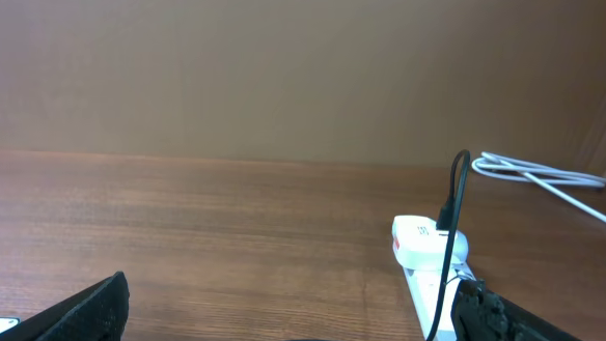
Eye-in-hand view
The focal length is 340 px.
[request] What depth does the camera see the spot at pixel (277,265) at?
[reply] 37.9 centimeters
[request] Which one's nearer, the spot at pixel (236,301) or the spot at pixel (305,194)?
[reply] the spot at pixel (236,301)
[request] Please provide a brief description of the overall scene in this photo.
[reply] A brown wooden surface extends across the view in front of a plain, beige-brown background. On the right are a white device with a black cable attached and a loosely coiled white cable. Dark gripper fingers are visible at the lower left and lower right edges.
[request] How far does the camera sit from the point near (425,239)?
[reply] 34.0 centimeters
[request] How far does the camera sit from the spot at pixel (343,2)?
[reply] 52.4 centimeters
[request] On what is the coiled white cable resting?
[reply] On the brown wooden surface.
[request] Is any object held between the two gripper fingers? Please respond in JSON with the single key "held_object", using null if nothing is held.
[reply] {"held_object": null}
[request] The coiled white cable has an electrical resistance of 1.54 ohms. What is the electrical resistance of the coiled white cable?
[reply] The electrical resistance of the coiled white cable is 1.54 ohms.
